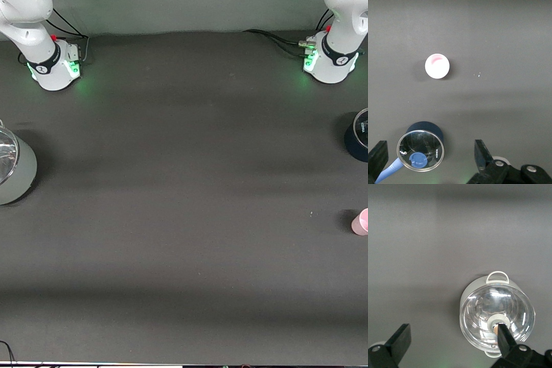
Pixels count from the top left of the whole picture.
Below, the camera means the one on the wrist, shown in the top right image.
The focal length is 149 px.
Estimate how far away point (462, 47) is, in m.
0.525
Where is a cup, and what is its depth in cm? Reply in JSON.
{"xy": [436, 66], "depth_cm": 51.2}
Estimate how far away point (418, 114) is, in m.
0.590
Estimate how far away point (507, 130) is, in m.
0.593
